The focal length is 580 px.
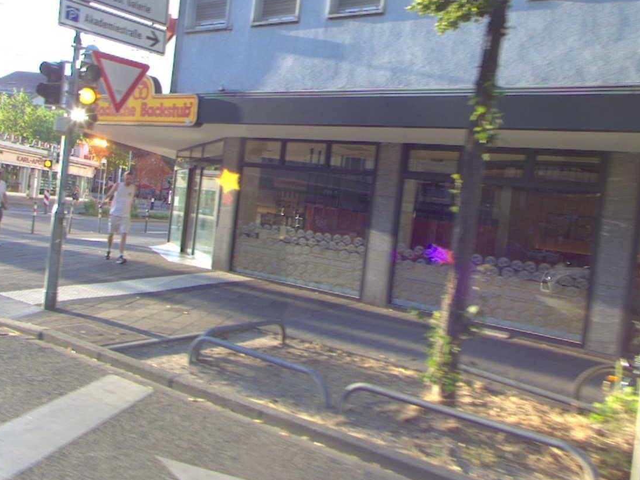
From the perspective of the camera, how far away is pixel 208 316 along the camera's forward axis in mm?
7807

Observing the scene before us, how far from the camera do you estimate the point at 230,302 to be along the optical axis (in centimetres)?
885

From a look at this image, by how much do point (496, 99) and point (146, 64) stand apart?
16.5 feet

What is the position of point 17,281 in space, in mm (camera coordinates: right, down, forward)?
(-4645, 618, 8783)

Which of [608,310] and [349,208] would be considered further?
[349,208]

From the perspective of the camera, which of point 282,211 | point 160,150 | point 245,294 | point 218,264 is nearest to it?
point 245,294

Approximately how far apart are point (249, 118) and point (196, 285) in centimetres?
290

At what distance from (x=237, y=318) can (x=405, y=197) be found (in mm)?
3817

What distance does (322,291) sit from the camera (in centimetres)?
1048

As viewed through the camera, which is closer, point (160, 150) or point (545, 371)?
point (545, 371)

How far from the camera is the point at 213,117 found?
9.71 metres

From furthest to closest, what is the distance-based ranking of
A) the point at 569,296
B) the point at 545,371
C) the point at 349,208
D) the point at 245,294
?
the point at 349,208
the point at 245,294
the point at 569,296
the point at 545,371

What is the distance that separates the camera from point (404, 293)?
9.79 m

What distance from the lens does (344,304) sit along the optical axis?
9704 mm

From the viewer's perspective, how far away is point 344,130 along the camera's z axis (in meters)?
9.08

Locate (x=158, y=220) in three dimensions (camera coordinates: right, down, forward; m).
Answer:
(-10.75, -1.27, 38.25)

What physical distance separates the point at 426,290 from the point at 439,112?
10.2 ft

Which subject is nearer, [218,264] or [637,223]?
[637,223]

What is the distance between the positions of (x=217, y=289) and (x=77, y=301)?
2.53 metres

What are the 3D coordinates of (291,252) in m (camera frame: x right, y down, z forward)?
(-0.55, 0.22, 11.04)

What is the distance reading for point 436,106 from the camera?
7652 mm

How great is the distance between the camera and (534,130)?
7266 mm

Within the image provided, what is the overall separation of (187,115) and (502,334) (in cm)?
626
